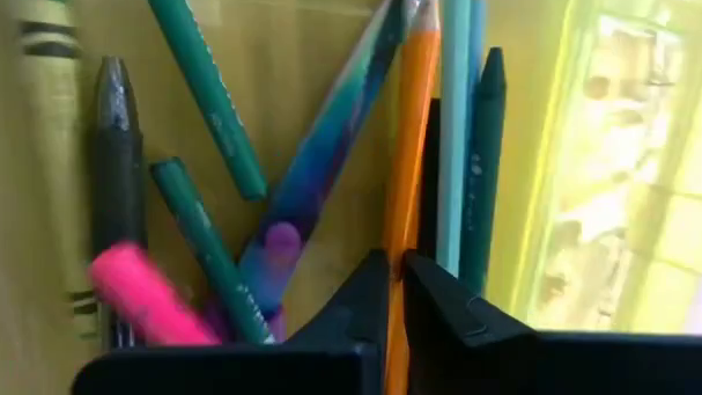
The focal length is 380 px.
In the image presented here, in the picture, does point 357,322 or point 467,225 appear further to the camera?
point 467,225

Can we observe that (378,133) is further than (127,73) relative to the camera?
Yes

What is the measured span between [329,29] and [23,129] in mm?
83

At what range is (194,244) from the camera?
103 millimetres

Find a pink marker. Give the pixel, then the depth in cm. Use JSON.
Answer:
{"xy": [143, 302], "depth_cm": 9.5}

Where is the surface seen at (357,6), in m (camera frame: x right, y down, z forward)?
(0.002, -0.056, 0.109)

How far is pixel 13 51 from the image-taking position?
87 mm

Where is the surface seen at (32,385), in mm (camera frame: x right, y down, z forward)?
(-88, 52, 104)

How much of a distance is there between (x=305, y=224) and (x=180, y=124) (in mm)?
45

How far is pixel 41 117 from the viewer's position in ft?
0.302

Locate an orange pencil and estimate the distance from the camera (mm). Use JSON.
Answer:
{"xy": [412, 127], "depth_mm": 110}

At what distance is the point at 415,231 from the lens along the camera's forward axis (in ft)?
0.355

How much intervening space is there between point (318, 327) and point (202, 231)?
0.182 ft

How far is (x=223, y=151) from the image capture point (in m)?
0.101

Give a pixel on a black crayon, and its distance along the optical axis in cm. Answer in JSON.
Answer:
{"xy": [113, 163], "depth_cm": 9.6}

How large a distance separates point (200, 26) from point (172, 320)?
0.249 ft

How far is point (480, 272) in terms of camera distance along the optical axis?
11.7 centimetres

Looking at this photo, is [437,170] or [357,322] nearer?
[357,322]

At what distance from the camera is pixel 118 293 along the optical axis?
9.4cm

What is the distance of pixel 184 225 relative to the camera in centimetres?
10.3
